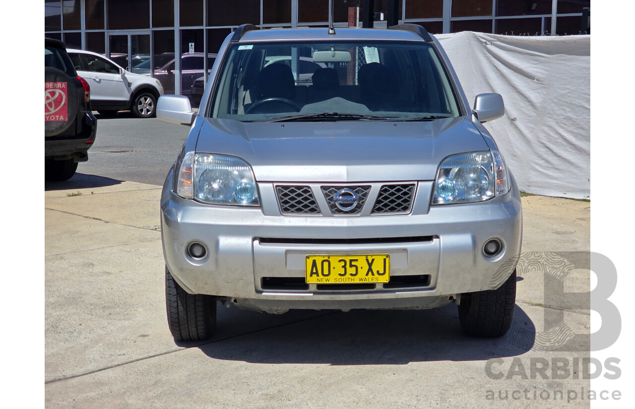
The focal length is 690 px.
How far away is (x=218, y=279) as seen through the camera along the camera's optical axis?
11.0ft

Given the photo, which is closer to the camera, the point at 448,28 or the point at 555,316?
the point at 555,316

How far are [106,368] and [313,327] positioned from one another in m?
1.22

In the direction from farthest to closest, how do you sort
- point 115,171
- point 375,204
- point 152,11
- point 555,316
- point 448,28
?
point 152,11
point 448,28
point 115,171
point 555,316
point 375,204

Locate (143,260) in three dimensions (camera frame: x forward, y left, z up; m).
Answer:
(5.61, 1.41, -0.45)

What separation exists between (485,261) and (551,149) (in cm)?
572

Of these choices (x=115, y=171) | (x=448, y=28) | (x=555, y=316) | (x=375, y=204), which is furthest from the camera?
(x=448, y=28)

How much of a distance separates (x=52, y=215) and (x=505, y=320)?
5.16 m

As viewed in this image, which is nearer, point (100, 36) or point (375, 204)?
point (375, 204)

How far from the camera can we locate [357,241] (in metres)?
3.30

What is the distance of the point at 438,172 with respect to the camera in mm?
3408

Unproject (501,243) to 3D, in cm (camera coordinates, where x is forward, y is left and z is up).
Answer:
(340, -91, -19)

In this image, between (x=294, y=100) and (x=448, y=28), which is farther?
(x=448, y=28)

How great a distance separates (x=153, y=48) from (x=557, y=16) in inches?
542

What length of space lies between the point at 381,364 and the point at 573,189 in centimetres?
570

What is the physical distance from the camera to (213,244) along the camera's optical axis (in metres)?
3.31

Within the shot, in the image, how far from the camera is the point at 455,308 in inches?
180

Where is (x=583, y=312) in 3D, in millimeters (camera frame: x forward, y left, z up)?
(4391, -1690, -688)

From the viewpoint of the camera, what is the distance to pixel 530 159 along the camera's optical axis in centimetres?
883

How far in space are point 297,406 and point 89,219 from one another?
462 cm

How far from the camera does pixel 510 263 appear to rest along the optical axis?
346 centimetres

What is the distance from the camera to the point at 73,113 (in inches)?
327

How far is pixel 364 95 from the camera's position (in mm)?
4391
